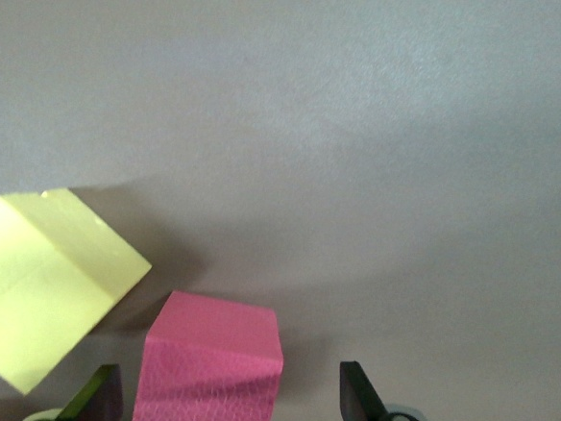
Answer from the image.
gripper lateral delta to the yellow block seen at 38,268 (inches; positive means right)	-3.0
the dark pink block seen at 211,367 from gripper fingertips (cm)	1.0
